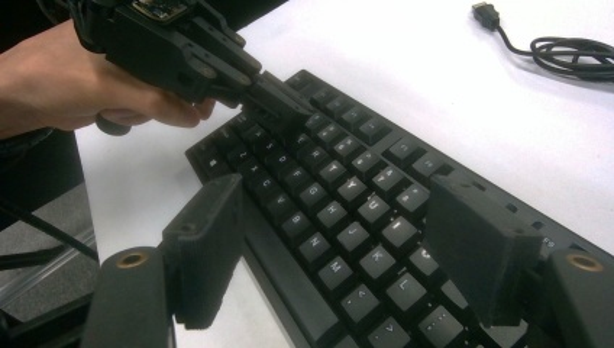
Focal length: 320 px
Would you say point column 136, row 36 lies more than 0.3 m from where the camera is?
no
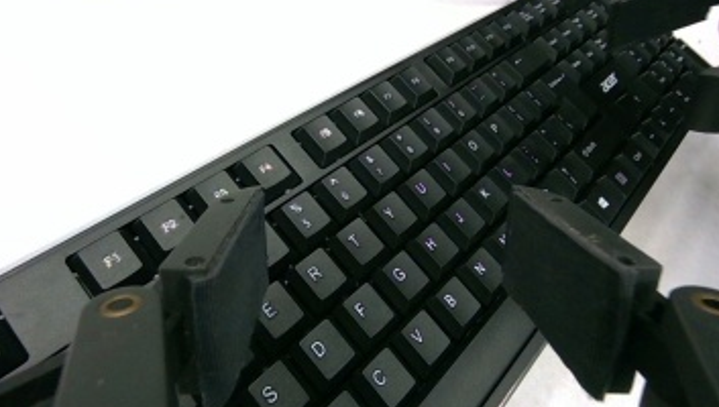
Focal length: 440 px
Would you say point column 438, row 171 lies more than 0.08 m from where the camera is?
yes
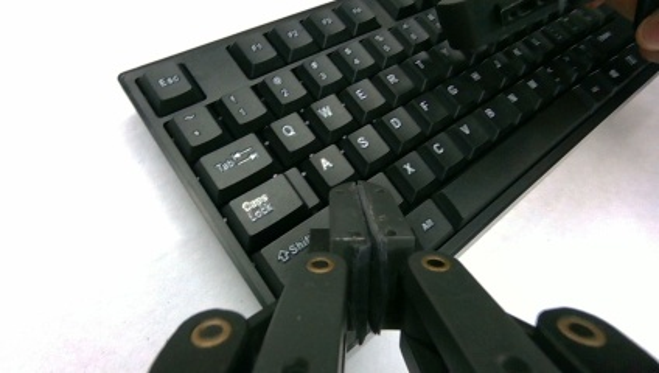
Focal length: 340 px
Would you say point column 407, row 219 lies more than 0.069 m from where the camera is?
yes
